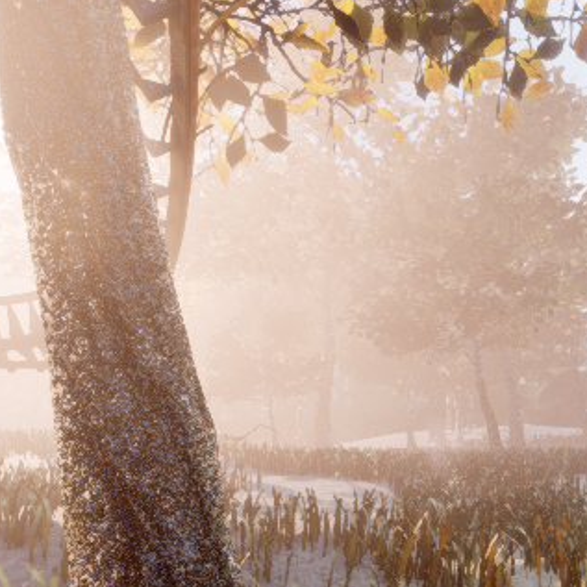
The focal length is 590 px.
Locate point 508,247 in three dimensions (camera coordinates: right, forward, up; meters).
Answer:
(15.74, 43.13, 3.13)

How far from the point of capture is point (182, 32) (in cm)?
544

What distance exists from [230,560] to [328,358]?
158 feet

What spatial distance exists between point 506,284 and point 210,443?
40542 mm

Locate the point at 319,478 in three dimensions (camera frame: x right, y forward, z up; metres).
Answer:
(1.15, 24.91, -8.16)

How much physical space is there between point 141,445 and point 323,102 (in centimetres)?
5344

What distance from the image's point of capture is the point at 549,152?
50199 millimetres

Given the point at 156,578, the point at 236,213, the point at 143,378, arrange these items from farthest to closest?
the point at 236,213
the point at 143,378
the point at 156,578

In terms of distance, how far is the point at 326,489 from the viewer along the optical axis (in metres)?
21.9

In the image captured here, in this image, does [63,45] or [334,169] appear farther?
[334,169]

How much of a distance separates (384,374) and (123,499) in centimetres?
7377

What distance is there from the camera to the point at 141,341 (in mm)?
2480

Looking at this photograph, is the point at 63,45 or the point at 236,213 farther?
the point at 236,213

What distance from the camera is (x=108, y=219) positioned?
264cm

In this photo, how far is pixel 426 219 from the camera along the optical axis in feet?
157

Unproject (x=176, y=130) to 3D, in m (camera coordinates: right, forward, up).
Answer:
(-1.24, 6.86, 1.70)

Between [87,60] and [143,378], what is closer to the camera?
[143,378]

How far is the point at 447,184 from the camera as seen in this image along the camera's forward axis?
44383mm

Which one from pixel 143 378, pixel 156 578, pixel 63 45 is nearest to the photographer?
pixel 156 578

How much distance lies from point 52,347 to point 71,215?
0.56 meters

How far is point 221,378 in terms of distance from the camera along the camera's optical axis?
47.6 metres

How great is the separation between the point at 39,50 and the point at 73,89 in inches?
8.6

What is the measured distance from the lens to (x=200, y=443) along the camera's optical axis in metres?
2.37
